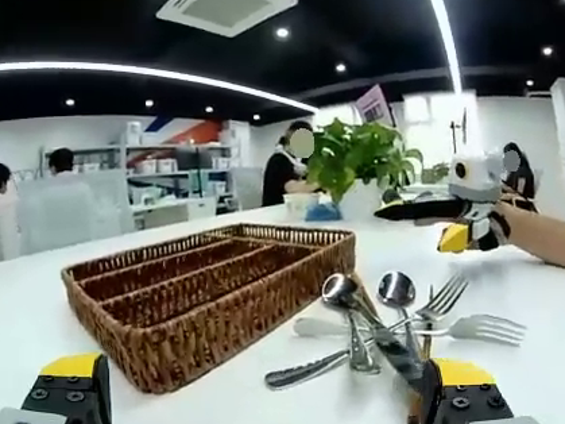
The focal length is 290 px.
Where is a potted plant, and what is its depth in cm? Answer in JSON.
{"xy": [359, 161], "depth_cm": 72.2}
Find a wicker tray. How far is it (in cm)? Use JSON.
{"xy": [174, 307], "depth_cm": 26.2}
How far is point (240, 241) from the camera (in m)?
0.426
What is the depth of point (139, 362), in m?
0.149
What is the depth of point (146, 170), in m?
3.336
